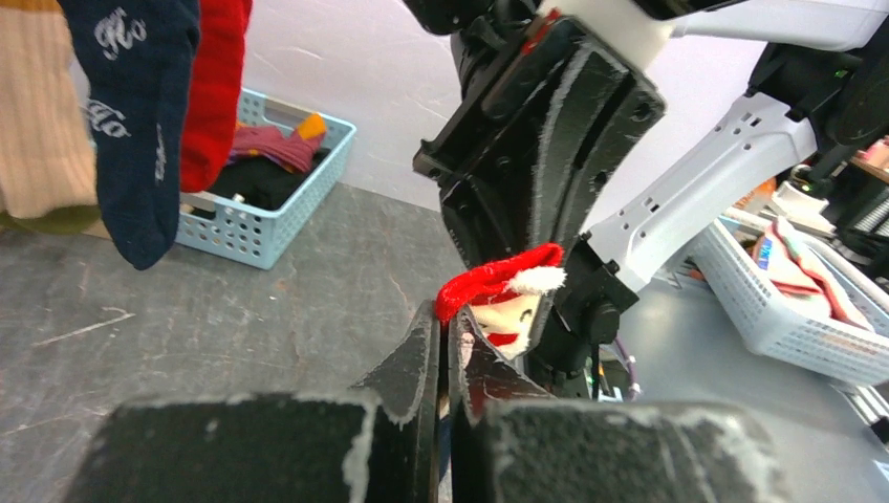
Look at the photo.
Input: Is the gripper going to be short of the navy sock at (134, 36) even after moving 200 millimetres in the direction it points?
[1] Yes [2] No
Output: 2
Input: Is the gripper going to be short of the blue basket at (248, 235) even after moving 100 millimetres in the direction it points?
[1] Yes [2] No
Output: 1
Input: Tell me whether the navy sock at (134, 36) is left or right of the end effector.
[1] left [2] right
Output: 1
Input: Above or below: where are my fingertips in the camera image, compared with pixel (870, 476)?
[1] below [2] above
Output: 2
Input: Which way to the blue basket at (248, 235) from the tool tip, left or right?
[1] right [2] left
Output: 2
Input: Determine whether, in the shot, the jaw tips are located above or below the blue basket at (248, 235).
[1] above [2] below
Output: 2
